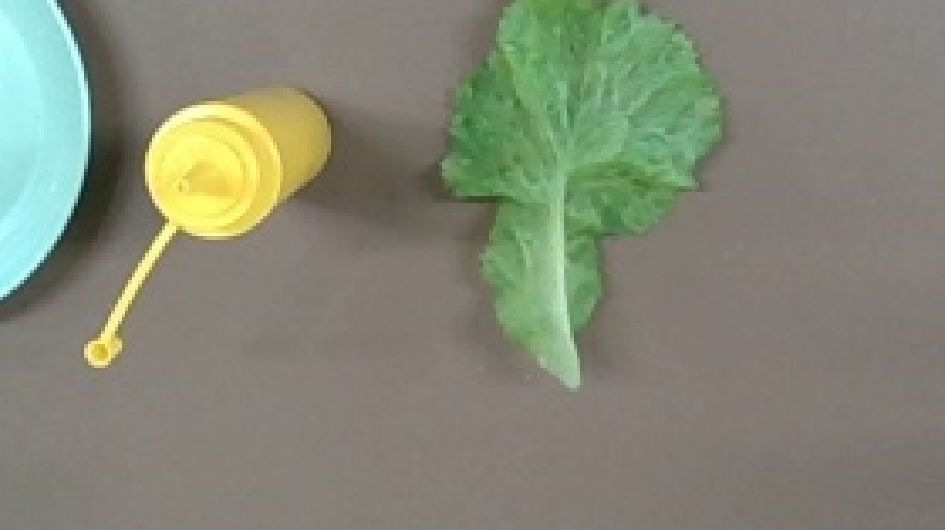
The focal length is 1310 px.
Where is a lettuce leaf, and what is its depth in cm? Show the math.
Location: (582, 146)
Opposite edges: (490, 284), (650, 10)
Apparent span = √((650 - 490)² + (284 - 10)²) = 317 px
Actual span ≈ 14.0 cm
Depth = focal length · actual span / apparent span = 1310 · 14.0 / 317 = 57.9 cm
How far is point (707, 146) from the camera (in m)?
0.584
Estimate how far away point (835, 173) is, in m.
0.596
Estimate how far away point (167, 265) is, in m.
0.603
